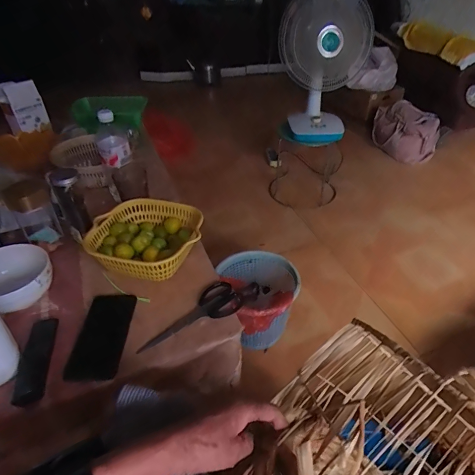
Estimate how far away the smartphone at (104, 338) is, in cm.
60.2
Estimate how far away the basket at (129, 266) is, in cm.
73.2
